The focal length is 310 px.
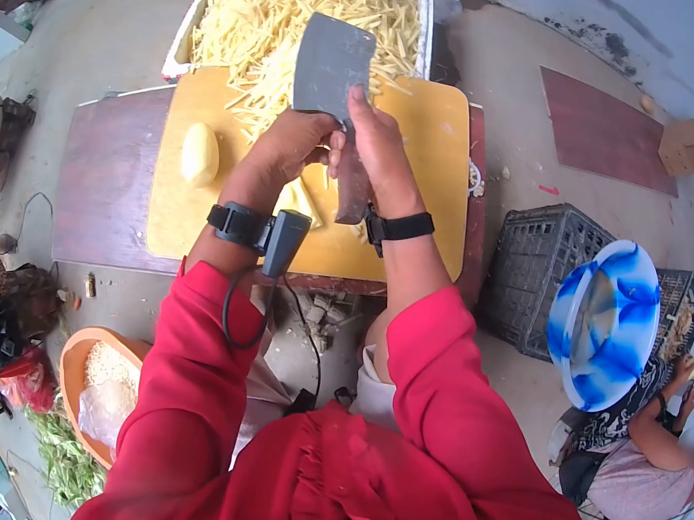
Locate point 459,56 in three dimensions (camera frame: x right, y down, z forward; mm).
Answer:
(357, -666, 795)

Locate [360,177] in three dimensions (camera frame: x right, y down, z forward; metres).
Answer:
(0.013, -0.082, 0.298)

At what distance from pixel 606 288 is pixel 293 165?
80.5 centimetres

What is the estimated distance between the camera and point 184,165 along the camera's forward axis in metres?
0.463

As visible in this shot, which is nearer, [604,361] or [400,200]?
[400,200]

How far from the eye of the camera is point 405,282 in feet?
1.013

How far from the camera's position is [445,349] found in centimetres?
28.5

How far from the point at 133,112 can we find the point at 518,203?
1.058 meters

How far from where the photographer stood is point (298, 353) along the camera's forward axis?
81.2 centimetres

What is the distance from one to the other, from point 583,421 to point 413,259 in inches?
39.65

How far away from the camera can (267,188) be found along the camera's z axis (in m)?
0.299

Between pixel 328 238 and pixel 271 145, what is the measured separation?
0.258 m

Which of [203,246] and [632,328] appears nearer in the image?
[203,246]

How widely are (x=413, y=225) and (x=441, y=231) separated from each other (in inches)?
9.86

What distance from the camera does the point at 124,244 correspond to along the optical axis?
51.2 centimetres

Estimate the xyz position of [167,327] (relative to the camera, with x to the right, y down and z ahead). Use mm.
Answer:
(-172, 63, 255)

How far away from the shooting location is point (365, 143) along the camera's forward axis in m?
0.289

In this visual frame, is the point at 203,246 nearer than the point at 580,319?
Yes

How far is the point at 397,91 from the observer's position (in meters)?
0.522

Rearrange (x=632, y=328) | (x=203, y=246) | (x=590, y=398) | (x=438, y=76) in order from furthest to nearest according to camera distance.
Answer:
(x=438, y=76) > (x=632, y=328) > (x=590, y=398) > (x=203, y=246)

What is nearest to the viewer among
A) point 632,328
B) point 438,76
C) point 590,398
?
point 590,398

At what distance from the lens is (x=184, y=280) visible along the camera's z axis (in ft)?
0.865

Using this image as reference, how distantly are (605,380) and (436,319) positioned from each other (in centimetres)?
61.8
